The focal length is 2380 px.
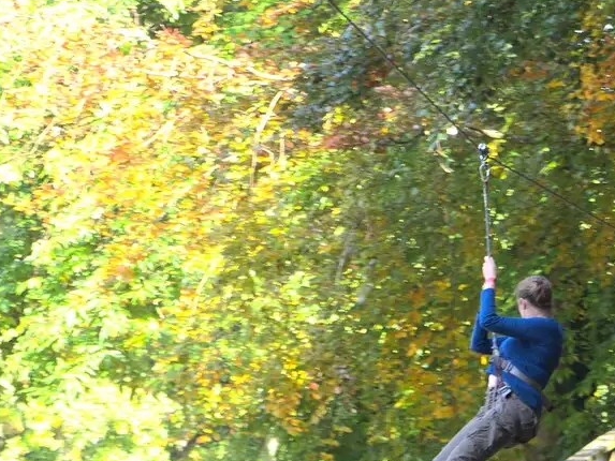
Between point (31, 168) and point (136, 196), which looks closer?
point (136, 196)

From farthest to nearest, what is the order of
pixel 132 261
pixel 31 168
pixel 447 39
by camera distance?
pixel 31 168 → pixel 132 261 → pixel 447 39

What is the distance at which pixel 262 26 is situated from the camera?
23.4 metres

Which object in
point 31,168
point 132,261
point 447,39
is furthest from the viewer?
point 31,168

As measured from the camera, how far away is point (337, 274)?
66.8ft

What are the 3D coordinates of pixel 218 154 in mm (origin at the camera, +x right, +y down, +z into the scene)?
(-790, -673, 21470)

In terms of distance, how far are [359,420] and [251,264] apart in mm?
1971

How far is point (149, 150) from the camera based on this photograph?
22.0 meters

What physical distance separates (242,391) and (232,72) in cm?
298

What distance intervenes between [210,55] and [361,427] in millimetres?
3744

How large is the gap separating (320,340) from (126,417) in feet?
59.6

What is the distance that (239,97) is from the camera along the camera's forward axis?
70.7 feet

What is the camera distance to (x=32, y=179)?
28.7m

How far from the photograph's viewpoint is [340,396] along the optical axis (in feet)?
66.8

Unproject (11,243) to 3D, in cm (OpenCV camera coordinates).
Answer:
(-370, 17, 3030)

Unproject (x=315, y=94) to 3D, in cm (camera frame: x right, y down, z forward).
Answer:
(7, -114, 2010)

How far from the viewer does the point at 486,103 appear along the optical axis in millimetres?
19315

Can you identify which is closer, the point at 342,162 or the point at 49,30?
the point at 342,162

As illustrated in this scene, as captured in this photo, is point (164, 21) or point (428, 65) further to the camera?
point (164, 21)

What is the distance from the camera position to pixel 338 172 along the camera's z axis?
2079cm

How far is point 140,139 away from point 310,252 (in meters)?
2.42

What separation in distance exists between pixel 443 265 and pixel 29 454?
87.1 feet

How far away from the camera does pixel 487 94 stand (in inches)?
762
